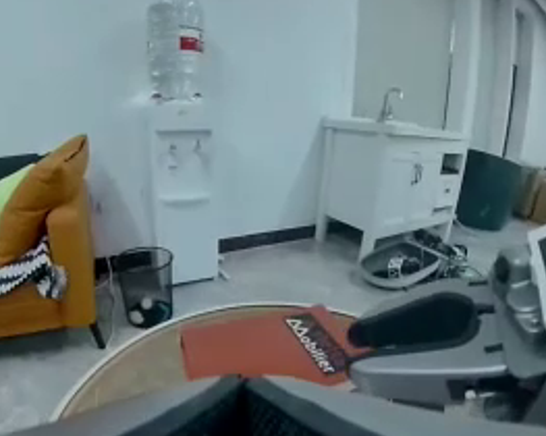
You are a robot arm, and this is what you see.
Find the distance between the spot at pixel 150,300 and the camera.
122.2 centimeters

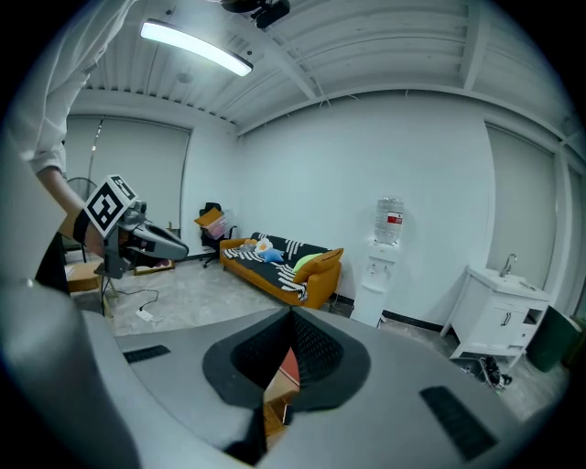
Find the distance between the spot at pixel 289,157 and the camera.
216.3 centimeters

